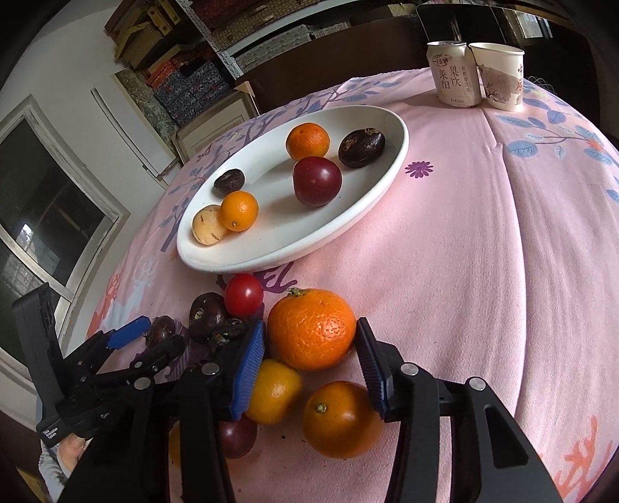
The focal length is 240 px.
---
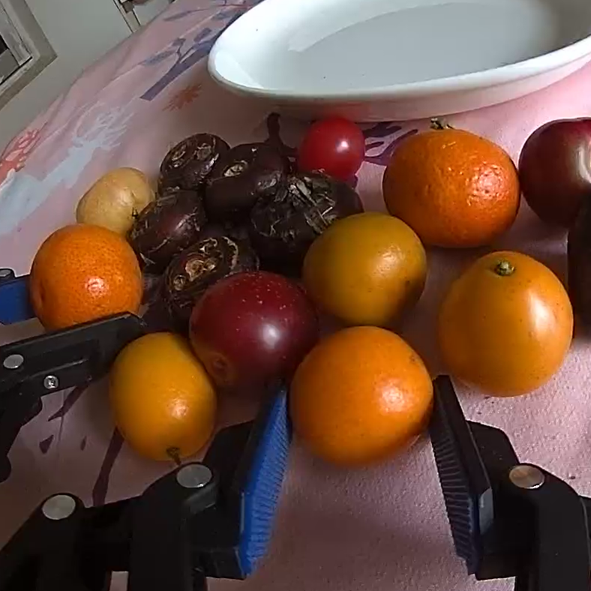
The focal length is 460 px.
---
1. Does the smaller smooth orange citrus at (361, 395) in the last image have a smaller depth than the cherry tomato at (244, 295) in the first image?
Yes.
